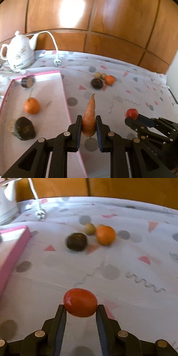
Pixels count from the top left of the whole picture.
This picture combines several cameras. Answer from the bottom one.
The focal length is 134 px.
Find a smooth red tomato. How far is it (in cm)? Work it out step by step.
Pixel: (80, 302)
Opposite edges: (63, 303), (97, 303)
Size in pixels = 97 - 63 = 34 px
Actual size ~ 3.0 cm
Depth = focal length * actual size / size in pixels = 134 * 3.0 / 34 = 11.8 cm
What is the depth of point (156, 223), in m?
0.256
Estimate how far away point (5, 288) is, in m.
0.200
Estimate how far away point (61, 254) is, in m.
0.248
